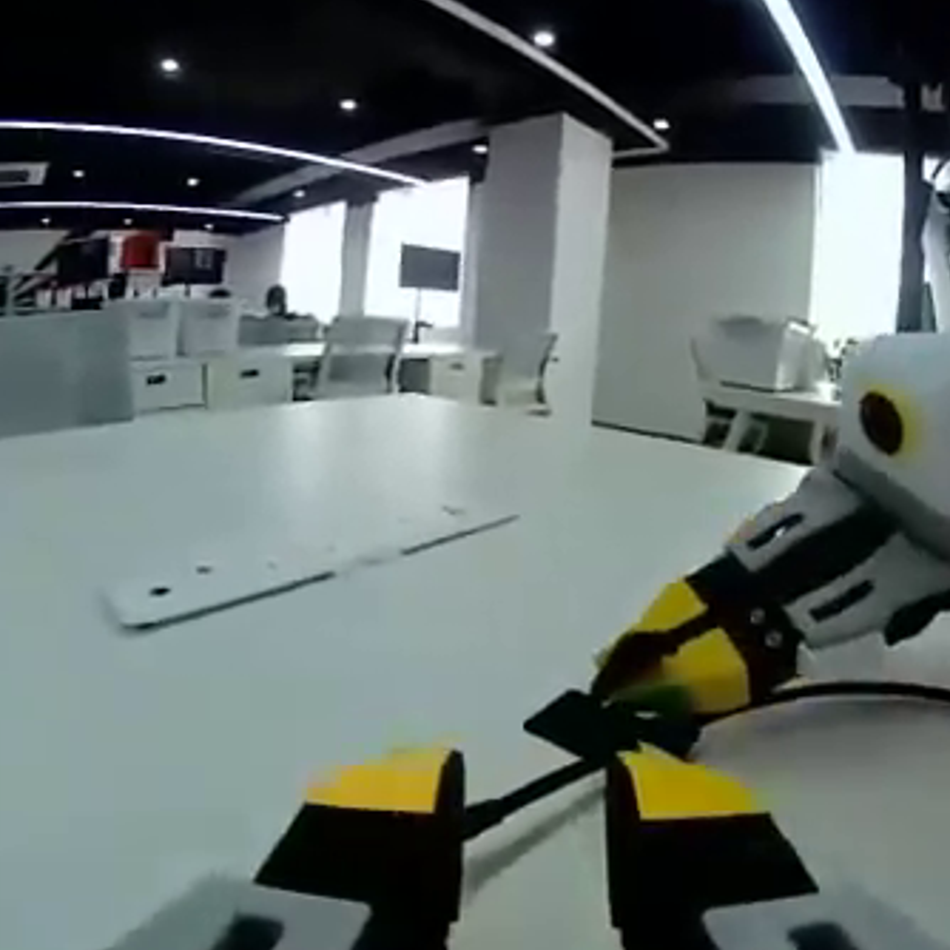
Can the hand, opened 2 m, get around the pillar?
Yes
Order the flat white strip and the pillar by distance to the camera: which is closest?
The flat white strip
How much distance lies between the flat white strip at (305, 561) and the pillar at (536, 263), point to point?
4.16 m
